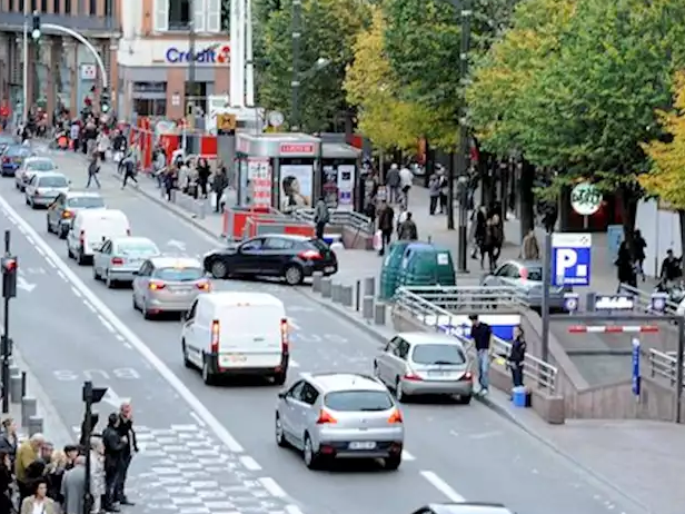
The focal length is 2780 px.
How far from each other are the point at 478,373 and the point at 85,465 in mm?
17623

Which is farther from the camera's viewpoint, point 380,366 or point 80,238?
point 80,238

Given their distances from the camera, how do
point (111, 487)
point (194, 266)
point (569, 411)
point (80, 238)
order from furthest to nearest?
1. point (80, 238)
2. point (194, 266)
3. point (569, 411)
4. point (111, 487)

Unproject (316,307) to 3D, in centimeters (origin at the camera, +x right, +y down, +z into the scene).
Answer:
(-63, 121, 6676)

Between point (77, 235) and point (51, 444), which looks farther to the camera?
point (77, 235)

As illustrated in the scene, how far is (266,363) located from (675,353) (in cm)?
845

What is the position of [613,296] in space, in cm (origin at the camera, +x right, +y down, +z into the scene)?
(589, 86, 6105)

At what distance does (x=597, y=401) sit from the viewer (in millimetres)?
51113

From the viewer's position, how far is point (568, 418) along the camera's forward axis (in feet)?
167

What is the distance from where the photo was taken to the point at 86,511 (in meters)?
37.5

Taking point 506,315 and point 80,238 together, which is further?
point 80,238

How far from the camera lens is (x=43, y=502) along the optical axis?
1406 inches

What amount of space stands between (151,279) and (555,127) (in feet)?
43.1

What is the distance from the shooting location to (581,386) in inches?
2103

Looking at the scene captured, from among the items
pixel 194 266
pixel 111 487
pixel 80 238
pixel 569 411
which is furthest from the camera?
pixel 80 238

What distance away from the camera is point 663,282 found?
66613 millimetres

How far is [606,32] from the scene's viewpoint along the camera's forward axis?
7001 cm

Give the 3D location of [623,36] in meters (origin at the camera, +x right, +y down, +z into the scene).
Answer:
(6.98, -5.49, 69.66)

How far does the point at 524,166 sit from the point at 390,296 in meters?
14.5

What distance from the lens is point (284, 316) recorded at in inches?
2109

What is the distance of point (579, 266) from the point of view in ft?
184

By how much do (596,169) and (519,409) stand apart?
20.7 meters

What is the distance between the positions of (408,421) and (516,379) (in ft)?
9.63
